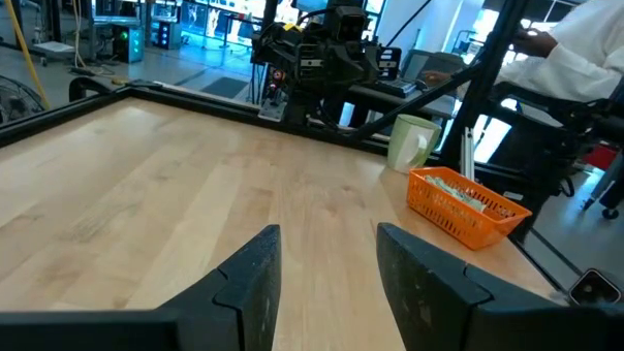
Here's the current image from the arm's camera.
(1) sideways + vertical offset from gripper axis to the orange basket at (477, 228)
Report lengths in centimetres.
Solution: right 23.0 cm and down 16.2 cm
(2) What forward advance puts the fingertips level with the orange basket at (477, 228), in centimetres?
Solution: 29.6 cm
